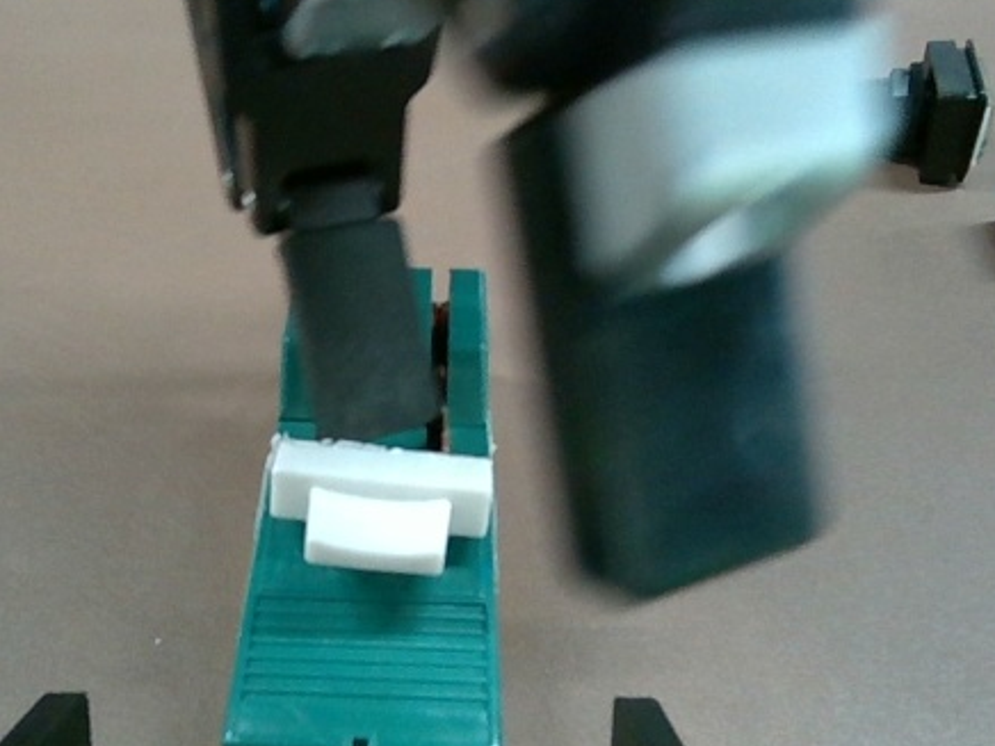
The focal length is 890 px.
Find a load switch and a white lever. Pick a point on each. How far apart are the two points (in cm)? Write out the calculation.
Load switch: at (366, 633), depth ≈ 14.3 cm
White lever: at (377, 507), depth ≈ 14.4 cm
Offset in the image plane ≈ 2.0 cm
Depth offset = 14.4 - 14.3 = 0.1 cm
Total distance = √(offset in the image plane² + depth offset²) = √(2.0² + 0.1²) = 2.0 cm
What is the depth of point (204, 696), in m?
0.169
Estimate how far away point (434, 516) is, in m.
0.143
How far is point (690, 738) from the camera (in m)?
0.164
